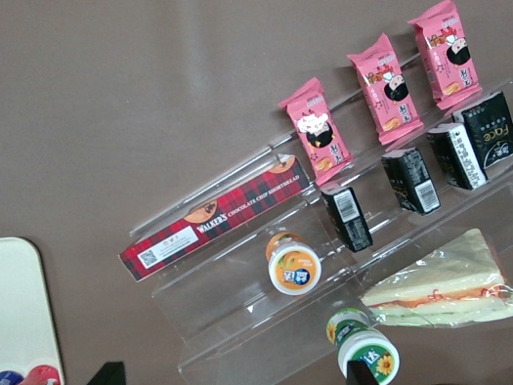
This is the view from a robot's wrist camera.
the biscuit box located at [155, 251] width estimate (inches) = 1.6
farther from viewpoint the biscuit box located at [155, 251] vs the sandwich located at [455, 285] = biscuit box
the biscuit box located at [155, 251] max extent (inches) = 9.3
